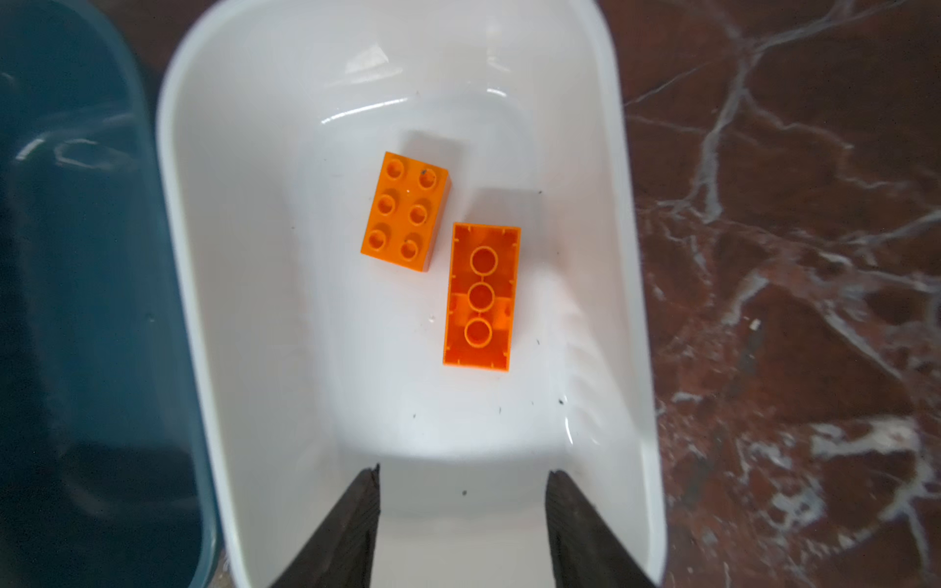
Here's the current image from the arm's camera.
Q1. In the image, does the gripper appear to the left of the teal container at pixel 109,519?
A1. No.

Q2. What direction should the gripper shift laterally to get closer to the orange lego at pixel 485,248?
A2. Right.

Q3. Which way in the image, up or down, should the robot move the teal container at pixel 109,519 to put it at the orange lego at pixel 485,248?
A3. Up.

